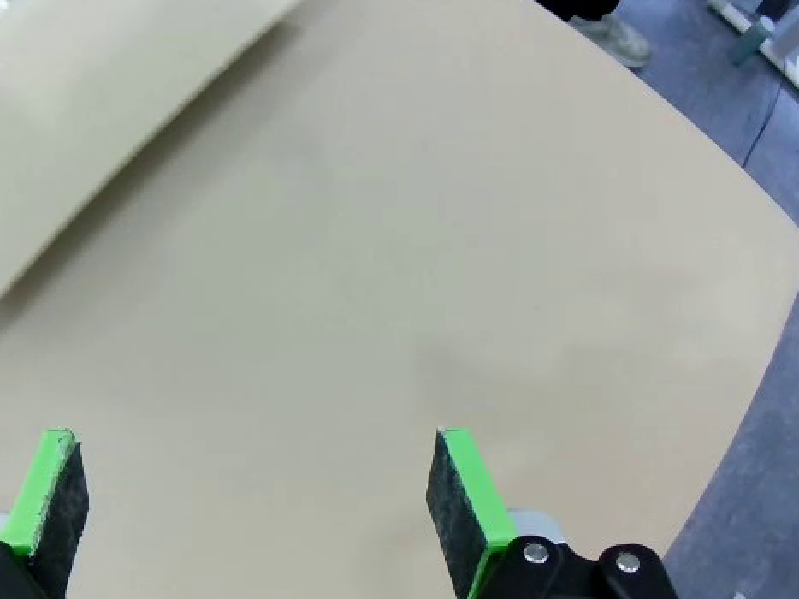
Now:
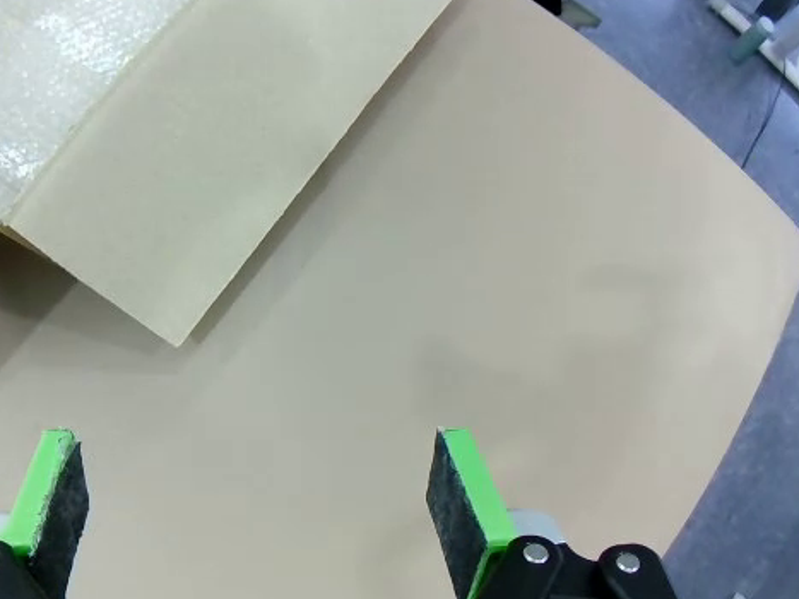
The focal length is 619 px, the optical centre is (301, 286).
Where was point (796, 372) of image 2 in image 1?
[797, 372]
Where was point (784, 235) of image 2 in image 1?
[784, 235]
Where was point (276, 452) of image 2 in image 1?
[274, 452]
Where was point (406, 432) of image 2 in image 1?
[404, 431]
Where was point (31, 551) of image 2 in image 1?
on the gripper
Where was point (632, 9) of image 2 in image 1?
[633, 10]
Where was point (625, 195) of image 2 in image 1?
[624, 195]
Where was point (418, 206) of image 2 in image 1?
[416, 206]
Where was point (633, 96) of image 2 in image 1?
[632, 96]
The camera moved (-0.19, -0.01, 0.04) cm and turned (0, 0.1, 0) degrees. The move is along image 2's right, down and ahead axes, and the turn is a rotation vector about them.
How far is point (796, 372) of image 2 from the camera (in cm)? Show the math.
In image 1: (797, 372)
Lens distortion: too large to triangulate
Estimated depth ~ 123.7 cm
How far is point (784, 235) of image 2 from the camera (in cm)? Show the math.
In image 1: (784, 235)
Lens distortion: too large to triangulate
Estimated depth ~ 39.7 cm
